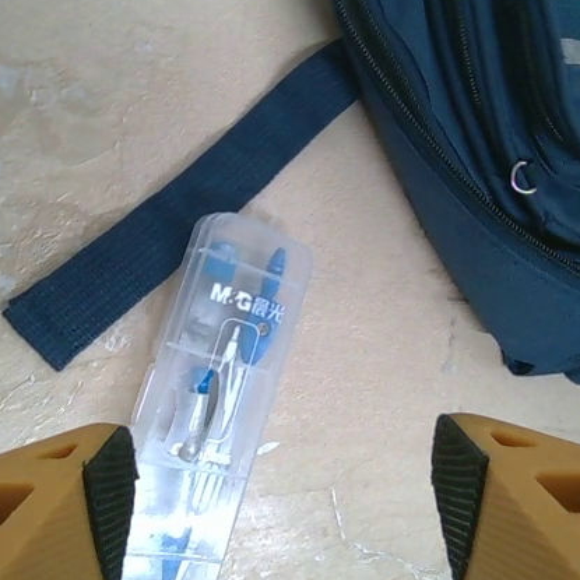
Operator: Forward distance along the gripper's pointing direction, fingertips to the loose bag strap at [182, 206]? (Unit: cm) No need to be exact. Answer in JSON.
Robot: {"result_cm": 10}
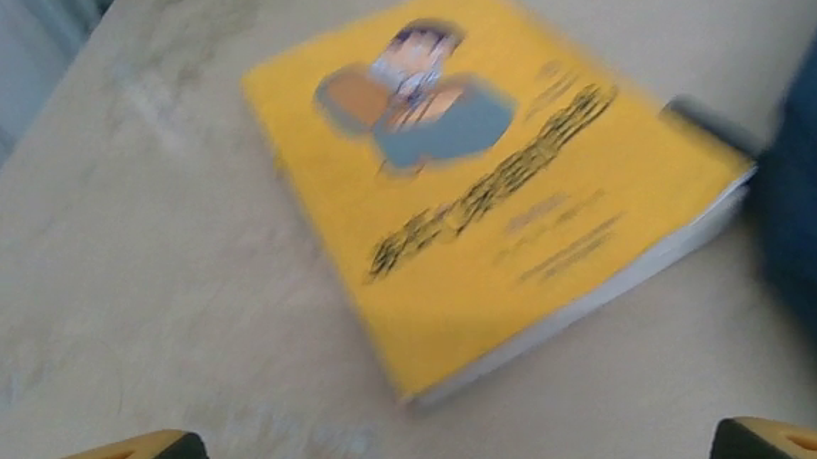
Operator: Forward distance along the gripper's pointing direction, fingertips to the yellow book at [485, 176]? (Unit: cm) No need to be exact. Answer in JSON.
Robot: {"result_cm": 15}
